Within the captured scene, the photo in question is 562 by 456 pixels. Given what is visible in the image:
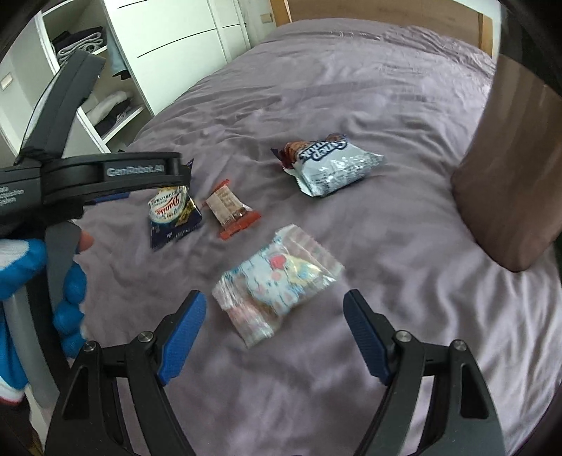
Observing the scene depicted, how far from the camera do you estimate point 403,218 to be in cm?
14.7

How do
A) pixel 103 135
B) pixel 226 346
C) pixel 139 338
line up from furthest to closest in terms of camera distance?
pixel 103 135 > pixel 226 346 > pixel 139 338

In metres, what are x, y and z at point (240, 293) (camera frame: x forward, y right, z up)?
(0.129, -0.021, -0.036)

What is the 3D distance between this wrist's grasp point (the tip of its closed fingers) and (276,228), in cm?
5.4

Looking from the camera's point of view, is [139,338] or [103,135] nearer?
[139,338]

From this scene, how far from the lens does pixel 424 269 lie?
0.399ft

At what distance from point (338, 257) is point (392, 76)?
0.422 m

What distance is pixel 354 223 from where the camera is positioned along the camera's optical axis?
152mm

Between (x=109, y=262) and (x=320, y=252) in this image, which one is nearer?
(x=320, y=252)

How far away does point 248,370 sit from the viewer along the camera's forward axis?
0.372ft

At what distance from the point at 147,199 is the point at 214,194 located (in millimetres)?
108

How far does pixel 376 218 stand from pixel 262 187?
0.340ft

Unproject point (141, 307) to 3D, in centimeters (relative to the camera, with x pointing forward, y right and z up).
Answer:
(15.7, -11.6, -6.4)

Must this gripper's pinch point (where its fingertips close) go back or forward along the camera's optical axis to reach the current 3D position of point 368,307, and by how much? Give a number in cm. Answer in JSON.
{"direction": "back", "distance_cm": 3.9}

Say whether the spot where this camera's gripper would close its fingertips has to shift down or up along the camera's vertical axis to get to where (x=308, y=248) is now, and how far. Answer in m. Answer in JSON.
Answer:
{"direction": "up", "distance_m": 0.028}

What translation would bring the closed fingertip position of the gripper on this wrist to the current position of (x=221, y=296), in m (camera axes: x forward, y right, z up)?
(0.002, -0.035, -0.003)

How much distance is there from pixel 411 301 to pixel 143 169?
17.8 cm

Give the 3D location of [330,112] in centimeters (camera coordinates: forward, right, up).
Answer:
(24.8, 7.4, 16.4)

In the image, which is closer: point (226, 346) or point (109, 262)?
point (226, 346)

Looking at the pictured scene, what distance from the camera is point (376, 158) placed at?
0.163 m

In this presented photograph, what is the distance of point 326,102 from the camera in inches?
10.45

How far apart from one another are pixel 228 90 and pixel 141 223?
347mm

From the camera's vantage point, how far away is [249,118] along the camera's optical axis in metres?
0.288

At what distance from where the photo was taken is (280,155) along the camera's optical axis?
0.195 m

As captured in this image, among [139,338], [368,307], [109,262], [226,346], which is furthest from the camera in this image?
[109,262]

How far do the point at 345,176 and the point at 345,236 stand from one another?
2.02 inches

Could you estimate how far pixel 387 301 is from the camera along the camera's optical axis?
118 mm
